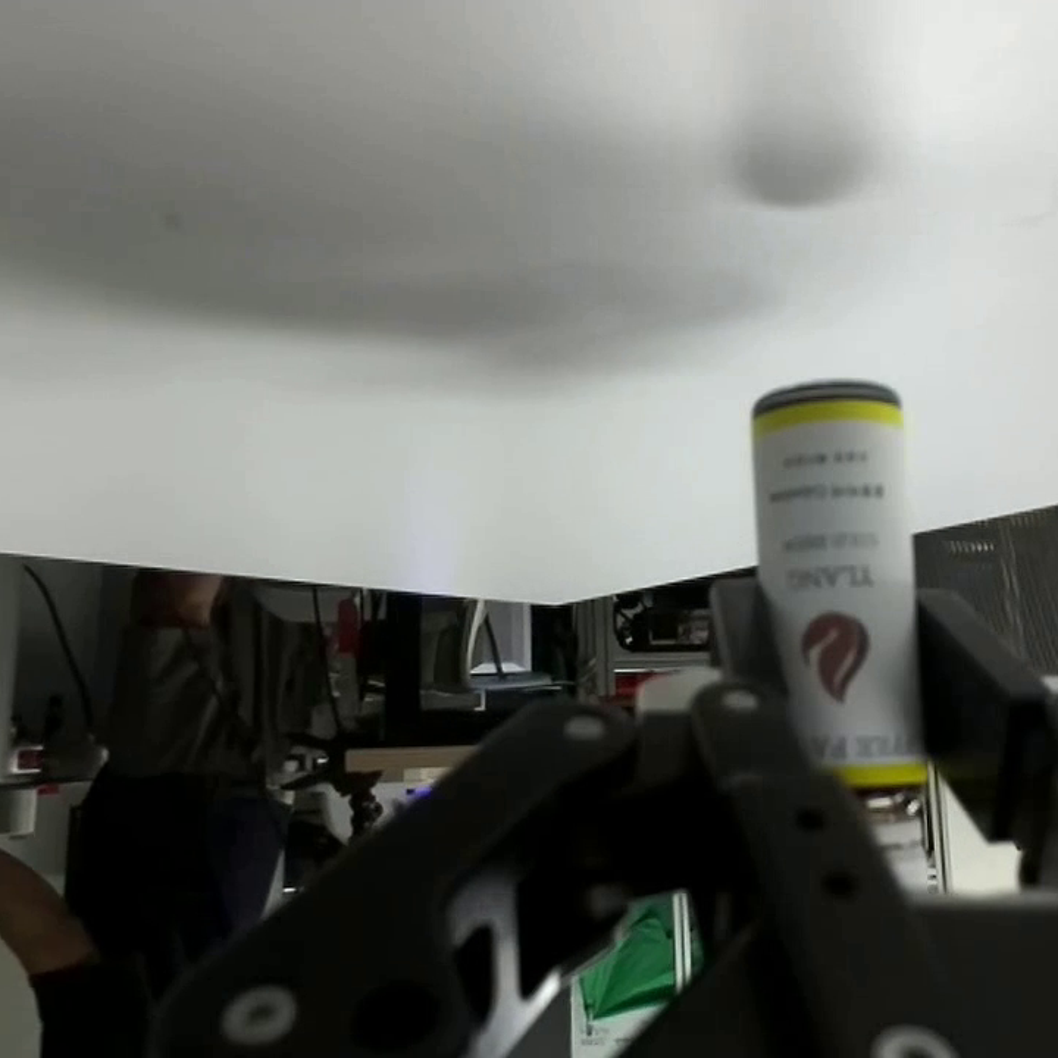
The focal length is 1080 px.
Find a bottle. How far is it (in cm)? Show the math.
Location: (836, 589)
Endpoints: (761, 593), (912, 583)
Size in the image = √((912 − 761)² + (593 − 583)²) = 151 px
Real size ≈ 2.2 cm
Depth = focal length × real size / size in the image = 1080 × 2.2 / 151 = 15.7 cm
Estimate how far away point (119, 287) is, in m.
0.176
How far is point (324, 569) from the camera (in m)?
0.415
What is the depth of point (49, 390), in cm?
22.0
